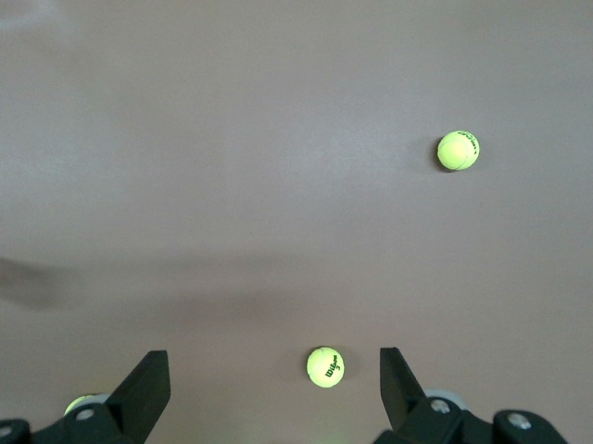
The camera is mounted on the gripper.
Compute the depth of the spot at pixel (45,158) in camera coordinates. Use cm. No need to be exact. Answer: around 66 cm
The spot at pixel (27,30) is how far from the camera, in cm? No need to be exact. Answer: around 64 cm
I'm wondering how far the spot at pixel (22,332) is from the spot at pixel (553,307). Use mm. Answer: around 1027 mm
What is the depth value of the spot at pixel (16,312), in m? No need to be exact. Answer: around 0.69 m
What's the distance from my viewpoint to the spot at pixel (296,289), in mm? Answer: around 681 mm
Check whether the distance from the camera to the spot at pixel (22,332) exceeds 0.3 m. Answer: yes
